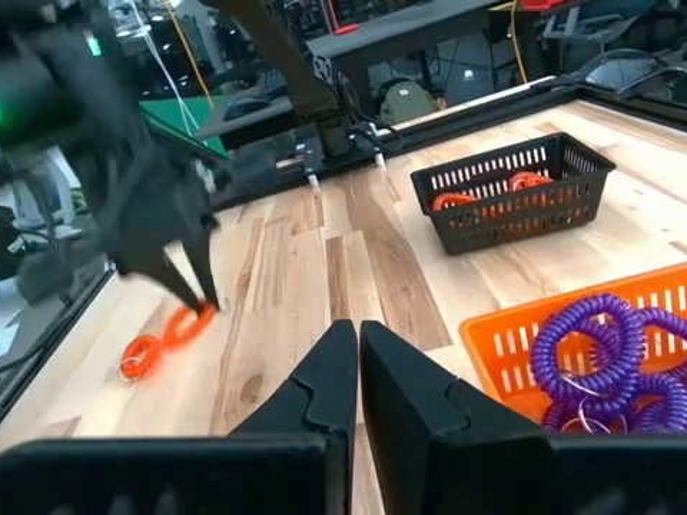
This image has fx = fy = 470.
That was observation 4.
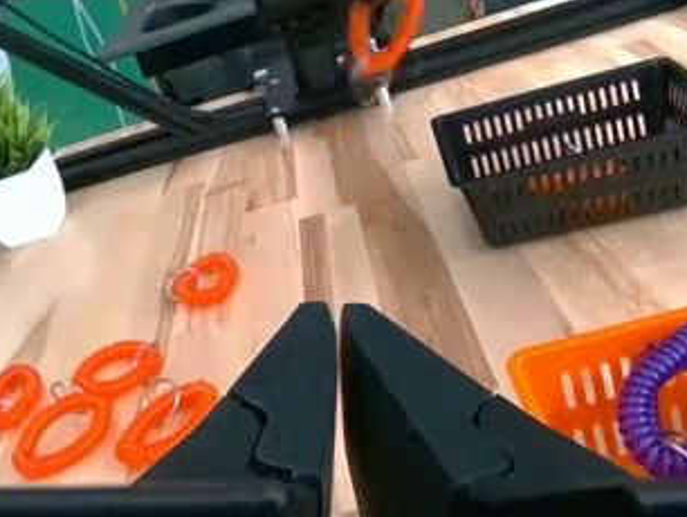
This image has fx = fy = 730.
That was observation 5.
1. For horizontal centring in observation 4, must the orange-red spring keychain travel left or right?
right
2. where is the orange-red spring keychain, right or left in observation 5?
left
